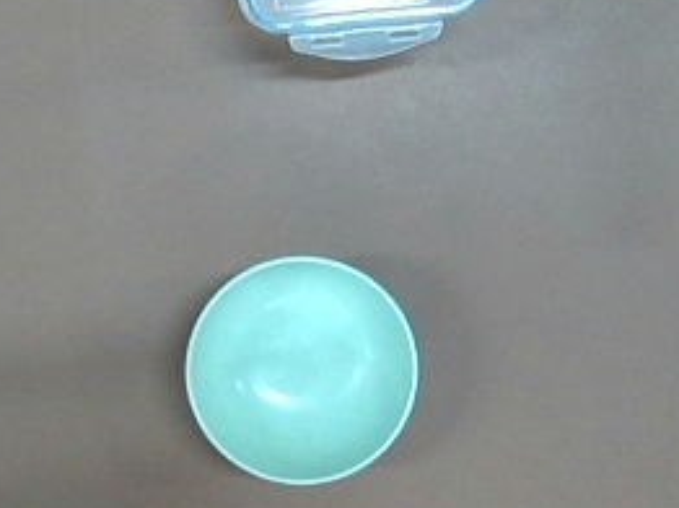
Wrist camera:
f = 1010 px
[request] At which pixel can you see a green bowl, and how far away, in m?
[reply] (304,371), 0.620 meters
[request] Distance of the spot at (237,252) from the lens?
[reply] 0.619 meters
